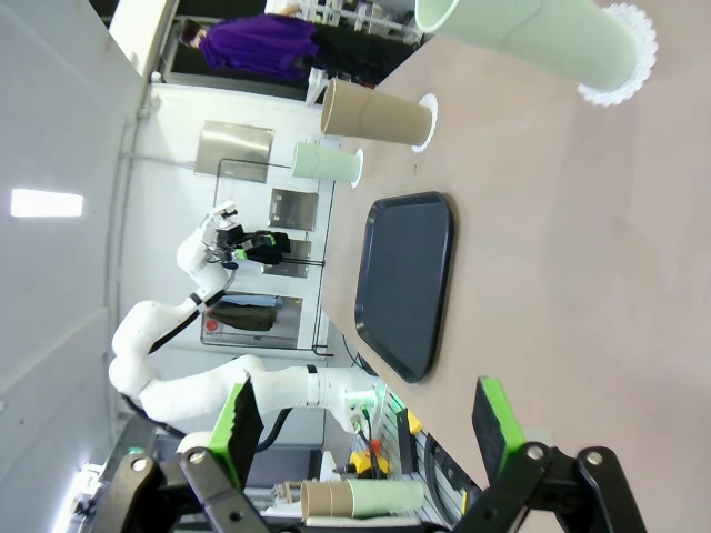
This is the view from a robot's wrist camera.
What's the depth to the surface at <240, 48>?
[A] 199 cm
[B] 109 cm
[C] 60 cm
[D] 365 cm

[A]

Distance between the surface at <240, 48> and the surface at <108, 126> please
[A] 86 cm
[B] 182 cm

[B]

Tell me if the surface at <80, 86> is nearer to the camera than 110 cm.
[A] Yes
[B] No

[B]

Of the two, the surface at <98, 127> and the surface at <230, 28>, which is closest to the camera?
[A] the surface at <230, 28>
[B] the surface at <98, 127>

[A]

